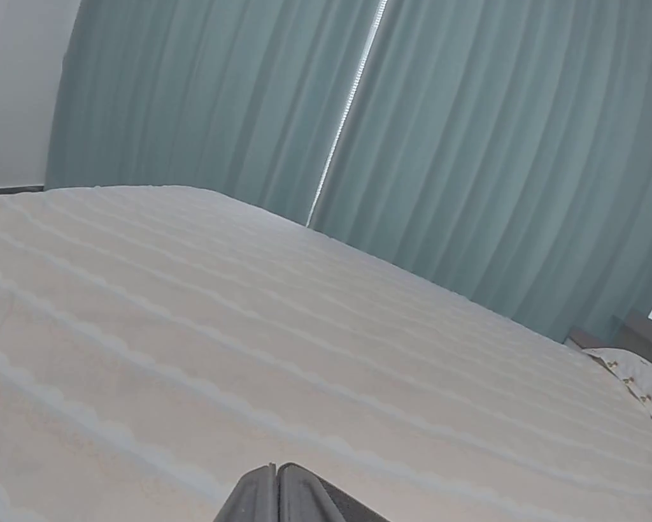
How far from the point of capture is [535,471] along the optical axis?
289 millimetres

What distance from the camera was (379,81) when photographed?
1.266m

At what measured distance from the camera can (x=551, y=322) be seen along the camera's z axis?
52.55 inches

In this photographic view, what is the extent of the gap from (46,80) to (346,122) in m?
1.697

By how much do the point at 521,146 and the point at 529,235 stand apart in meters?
0.357

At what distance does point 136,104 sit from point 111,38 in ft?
1.465

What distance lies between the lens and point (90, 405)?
0.549 ft

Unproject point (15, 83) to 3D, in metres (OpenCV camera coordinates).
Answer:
(-1.593, -1.032, 1.196)

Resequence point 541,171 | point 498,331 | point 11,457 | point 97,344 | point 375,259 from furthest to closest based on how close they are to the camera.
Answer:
point 541,171
point 375,259
point 498,331
point 97,344
point 11,457

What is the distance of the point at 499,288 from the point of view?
134.7 centimetres

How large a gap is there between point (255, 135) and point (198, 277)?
111.9 cm

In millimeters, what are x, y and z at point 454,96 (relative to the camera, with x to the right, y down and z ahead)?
(515, -651, 1233)

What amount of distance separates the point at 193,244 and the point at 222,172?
39.18 inches

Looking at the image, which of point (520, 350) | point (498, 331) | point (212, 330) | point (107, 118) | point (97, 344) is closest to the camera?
point (97, 344)

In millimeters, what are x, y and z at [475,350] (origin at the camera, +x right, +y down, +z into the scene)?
(286, 160, 589)

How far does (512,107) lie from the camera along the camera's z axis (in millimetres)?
1204

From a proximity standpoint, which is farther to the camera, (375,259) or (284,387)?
(375,259)

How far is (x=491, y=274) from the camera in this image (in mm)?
1344

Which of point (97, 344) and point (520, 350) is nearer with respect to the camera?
point (97, 344)

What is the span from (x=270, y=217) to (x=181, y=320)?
0.779m

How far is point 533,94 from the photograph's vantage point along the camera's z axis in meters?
1.178

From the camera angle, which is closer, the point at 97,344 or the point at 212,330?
the point at 97,344

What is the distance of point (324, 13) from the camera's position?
1230 mm
